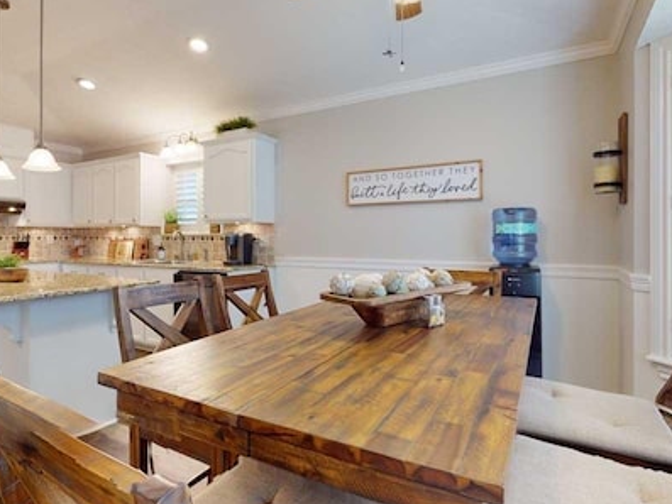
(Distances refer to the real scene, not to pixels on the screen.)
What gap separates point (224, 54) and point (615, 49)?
2.66m

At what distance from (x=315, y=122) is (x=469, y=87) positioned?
1.33m

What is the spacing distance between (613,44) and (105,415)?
390 cm

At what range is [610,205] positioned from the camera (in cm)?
294

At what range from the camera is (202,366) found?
1042 mm

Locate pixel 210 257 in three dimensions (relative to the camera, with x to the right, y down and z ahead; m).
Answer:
(-1.39, 0.06, 4.69)

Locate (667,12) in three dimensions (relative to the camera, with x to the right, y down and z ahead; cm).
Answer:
(149, -109, 207)

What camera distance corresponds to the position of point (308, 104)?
3888 mm

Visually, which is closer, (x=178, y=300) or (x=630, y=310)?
(x=178, y=300)

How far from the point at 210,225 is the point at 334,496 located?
13.0 ft

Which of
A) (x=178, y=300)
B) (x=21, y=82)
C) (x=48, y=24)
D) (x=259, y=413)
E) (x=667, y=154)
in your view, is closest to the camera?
(x=259, y=413)

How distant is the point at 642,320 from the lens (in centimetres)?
246

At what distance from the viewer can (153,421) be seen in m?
0.91

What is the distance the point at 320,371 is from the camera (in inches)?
40.0

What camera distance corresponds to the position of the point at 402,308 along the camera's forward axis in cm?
153

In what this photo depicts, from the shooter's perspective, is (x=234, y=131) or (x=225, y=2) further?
(x=234, y=131)

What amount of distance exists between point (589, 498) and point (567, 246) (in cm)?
234

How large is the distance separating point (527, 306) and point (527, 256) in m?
1.22

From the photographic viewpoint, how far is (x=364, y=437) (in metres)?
0.71

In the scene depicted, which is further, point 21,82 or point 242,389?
point 21,82

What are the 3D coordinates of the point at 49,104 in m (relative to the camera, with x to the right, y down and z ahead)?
(-2.92, -1.51, 4.17)

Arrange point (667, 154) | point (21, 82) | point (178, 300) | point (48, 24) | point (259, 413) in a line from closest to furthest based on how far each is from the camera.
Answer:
point (259, 413), point (178, 300), point (667, 154), point (48, 24), point (21, 82)

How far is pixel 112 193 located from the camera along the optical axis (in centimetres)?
489
